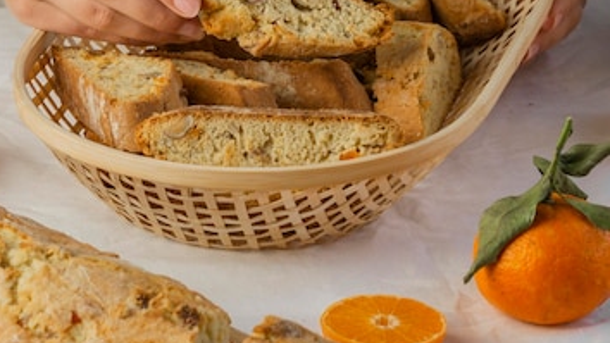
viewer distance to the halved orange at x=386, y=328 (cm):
95.7
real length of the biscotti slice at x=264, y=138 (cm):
11.6
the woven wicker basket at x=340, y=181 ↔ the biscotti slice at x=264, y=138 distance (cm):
5.3
